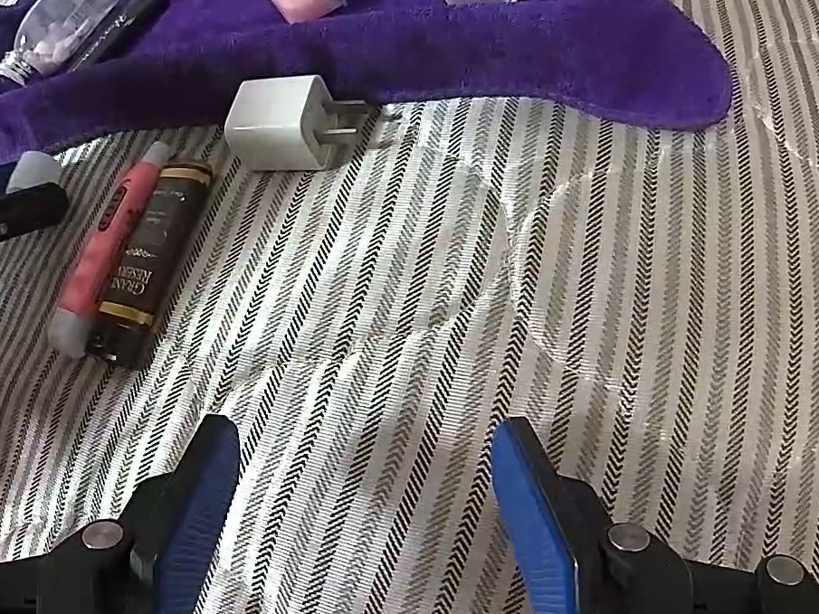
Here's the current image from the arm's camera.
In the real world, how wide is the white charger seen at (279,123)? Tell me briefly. Something like 3.2 cm.
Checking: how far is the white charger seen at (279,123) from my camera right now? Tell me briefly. 16.9 cm from the camera.
